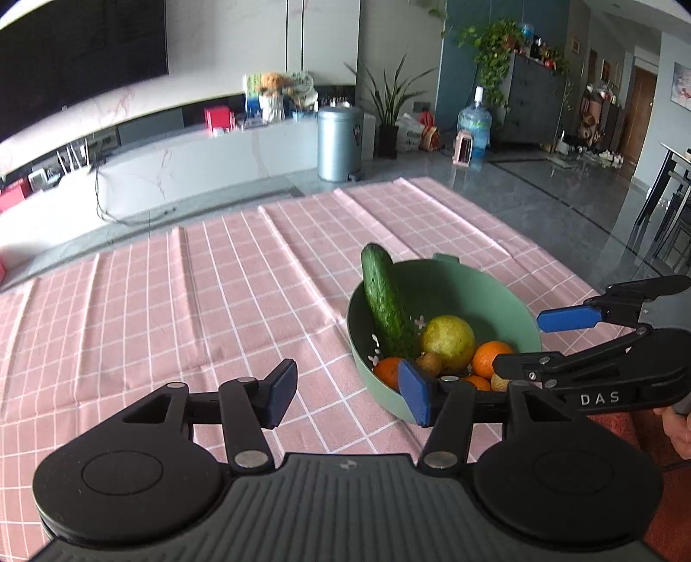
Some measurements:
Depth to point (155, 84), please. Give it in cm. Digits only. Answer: 124.5
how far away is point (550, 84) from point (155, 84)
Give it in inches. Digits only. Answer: 130.6
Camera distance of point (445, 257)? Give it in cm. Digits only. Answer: 36.2
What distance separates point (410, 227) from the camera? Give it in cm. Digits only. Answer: 56.8
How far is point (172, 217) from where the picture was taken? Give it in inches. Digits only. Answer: 55.1
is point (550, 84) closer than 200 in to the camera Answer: yes
